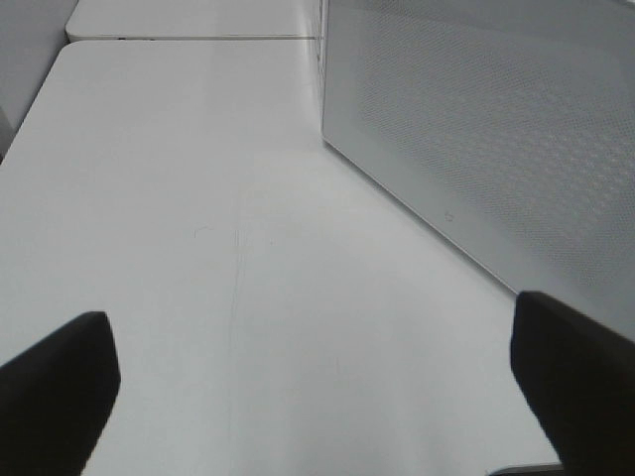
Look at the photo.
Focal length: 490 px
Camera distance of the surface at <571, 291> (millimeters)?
about 374 millimeters
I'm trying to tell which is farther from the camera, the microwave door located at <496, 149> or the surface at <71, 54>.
the surface at <71, 54>
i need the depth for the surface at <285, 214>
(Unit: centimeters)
about 48.2 centimeters
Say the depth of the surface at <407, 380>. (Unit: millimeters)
about 373 millimeters
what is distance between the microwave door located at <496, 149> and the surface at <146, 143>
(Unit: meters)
about 0.372 meters
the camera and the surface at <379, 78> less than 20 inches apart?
yes
